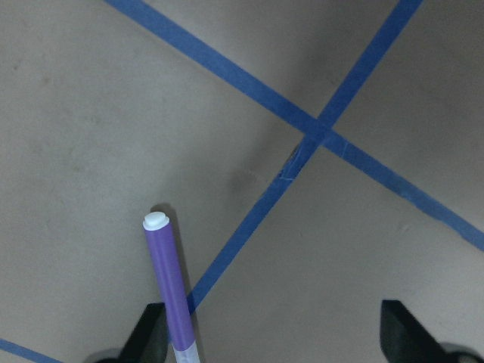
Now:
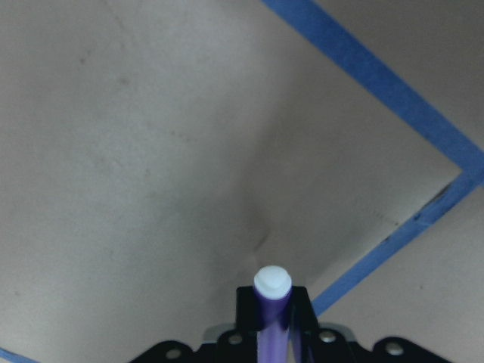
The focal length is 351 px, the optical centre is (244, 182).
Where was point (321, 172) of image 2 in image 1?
[202, 142]
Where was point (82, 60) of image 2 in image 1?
[15, 67]
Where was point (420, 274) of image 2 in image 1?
[297, 222]
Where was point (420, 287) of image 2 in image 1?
[301, 235]
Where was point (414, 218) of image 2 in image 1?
[279, 175]
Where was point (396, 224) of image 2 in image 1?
[267, 181]
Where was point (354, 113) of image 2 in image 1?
[215, 94]
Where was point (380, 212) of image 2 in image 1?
[253, 171]
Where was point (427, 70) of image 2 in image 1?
[259, 61]
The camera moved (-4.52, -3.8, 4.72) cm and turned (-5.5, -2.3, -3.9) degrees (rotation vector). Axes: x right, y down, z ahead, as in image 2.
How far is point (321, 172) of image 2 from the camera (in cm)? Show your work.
In image 1: (202, 142)
Lens distortion: small
Corrected for the turn = (202, 142) rotated by (5.5, 2.3, 3.9) degrees = (220, 105)
Shift in x = 220 − 321 = -101 px
Pixels from centre = 220 − 244 = -24 px
Depth = (focal length × move right − pixels from centre × move ahead) / shift = (351 × (-4.52) − (-24) × 4.72) / (-101) = (-1586.52 − (-113.28)) / (-101) = -1473.24 / (-101) = 14.6 cm
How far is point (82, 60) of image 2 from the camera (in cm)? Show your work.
In image 1: (15, 67)
Lens distortion: small
Corrected for the turn = (15, 67) rotated by (5.5, 2.3, 3.9) degrees = (36, 16)
Shift in x = 36 − 82 = -46 px
Pixels from centre = 36 − 244 = -208 px
Depth = (focal length × move right − pixels from centre × move ahead) / shift = (351 × (-4.52) − (-208) × 4.72) / (-46) = (-1586.52 − (-981.76)) / (-46) = -604.76 / (-46) = 13.1 cm
